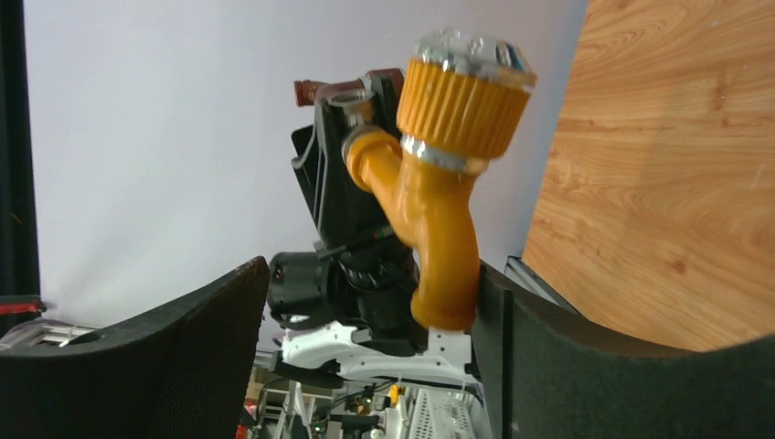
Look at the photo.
How far away along the pointing direction is the yellow faucet at pixel [469, 82] from the gripper fingertips? A rough figure will do. Tell me briefly. -> Around 11 mm forward.
How far away does the yellow spout at pixel [420, 192] sit from the point where this was shot? A rough figure will do. Answer in a sentence. -> I'd estimate 122 mm.
How much left-right adjustment before the fingers are lined up with the yellow faucet at pixel [469, 82]? A rough figure will do. Reply in plain English. -> Roughly 28 mm to the right for the yellow faucet at pixel [469, 82].
